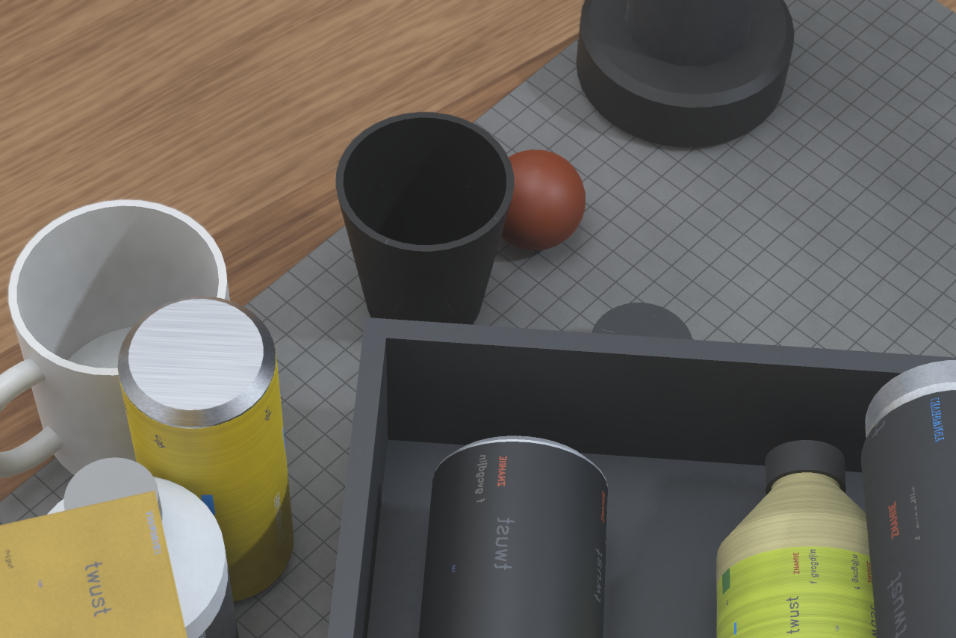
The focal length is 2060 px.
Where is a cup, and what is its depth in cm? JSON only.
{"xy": [424, 205], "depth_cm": 85.8}
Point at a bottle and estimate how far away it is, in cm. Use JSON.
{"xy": [798, 554], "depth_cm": 72.5}
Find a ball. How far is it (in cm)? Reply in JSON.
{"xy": [543, 201], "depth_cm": 85.3}
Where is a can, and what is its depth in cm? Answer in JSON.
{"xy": [214, 425], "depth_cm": 67.8}
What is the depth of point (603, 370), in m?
0.775
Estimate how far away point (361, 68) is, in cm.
210.1
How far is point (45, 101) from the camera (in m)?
2.065
